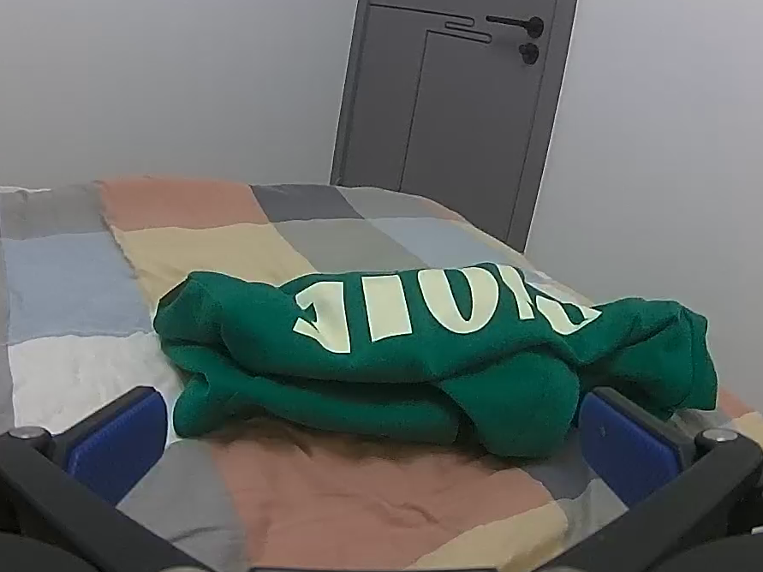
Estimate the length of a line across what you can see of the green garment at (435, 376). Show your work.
Physical size ≈ 13.2 cm
Endpoints: (435, 270), (435, 442)
Size in pixels = 442 - 270 = 172 px
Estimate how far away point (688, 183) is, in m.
1.12
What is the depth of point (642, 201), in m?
1.22
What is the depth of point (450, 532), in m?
0.37
